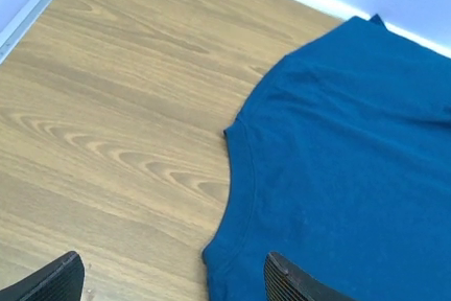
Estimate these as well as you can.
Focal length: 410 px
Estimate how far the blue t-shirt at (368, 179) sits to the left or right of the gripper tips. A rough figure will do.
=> Estimate: 189 millimeters right.
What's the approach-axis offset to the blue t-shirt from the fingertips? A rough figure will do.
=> 209 millimeters more.
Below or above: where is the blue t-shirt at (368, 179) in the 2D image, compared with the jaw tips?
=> In the 2D image, the blue t-shirt at (368, 179) is above the jaw tips.
